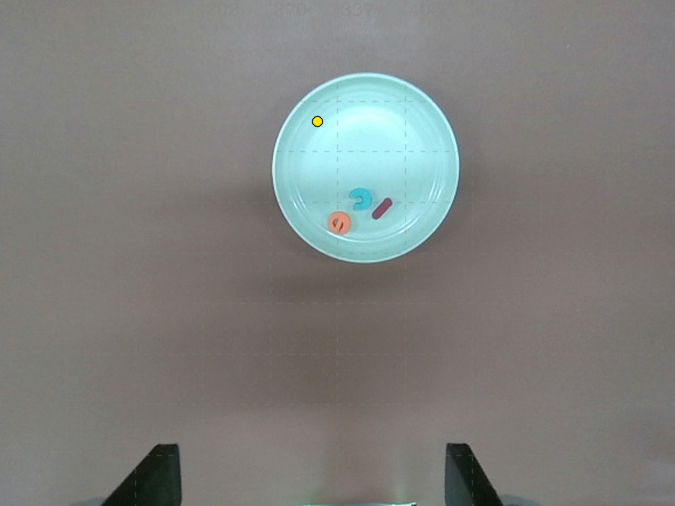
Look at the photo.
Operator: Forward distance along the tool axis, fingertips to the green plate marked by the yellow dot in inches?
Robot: The green plate marked by the yellow dot is 12.9 inches ahead.
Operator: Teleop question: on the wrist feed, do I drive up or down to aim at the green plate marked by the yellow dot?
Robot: Up, in the camera frame.
